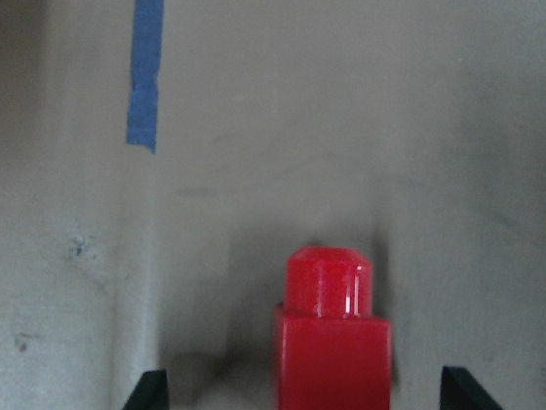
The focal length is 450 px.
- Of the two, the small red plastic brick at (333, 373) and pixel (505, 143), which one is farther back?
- pixel (505, 143)
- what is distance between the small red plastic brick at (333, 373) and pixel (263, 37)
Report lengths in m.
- about 0.115 m
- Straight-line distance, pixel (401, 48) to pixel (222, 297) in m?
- about 0.110 m
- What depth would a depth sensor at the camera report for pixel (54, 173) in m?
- about 0.154 m
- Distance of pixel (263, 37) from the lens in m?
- about 0.164 m
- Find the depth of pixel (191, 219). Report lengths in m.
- about 0.157 m
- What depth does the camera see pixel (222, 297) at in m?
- about 0.155 m
